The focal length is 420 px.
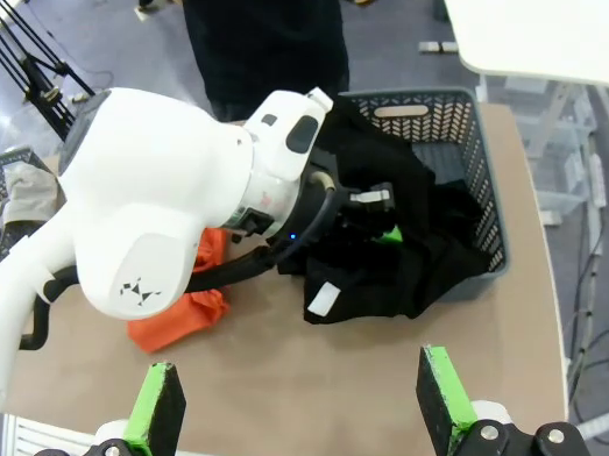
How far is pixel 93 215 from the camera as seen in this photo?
27.3 cm

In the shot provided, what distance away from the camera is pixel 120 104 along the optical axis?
0.26m

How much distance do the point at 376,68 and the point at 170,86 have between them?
113.4 cm

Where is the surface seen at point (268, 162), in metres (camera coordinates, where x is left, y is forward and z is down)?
(0.027, 0.318, -0.050)

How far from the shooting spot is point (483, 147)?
542 millimetres

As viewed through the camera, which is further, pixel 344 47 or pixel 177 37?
pixel 177 37

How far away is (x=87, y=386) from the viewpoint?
0.62m

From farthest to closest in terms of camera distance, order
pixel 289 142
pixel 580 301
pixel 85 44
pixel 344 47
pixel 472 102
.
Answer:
1. pixel 85 44
2. pixel 580 301
3. pixel 344 47
4. pixel 472 102
5. pixel 289 142

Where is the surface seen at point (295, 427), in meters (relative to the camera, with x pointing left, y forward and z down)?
(0.014, 0.538, 0.274)

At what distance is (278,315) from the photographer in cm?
61.5

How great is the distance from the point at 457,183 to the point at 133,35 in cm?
277.5

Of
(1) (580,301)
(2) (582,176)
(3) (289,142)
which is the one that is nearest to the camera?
(3) (289,142)

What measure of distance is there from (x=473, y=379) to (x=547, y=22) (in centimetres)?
86.6

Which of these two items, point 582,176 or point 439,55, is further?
point 439,55

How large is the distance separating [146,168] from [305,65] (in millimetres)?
717

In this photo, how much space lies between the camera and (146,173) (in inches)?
10.56

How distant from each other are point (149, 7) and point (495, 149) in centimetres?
297.7

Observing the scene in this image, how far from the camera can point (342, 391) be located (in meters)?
0.55

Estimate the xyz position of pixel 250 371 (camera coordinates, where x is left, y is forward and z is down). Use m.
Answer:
(0.079, 0.586, 0.207)

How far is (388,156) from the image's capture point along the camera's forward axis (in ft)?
1.52

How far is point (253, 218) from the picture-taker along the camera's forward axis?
32.7 cm

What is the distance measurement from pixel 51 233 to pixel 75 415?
466mm

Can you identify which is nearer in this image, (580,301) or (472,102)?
(472,102)
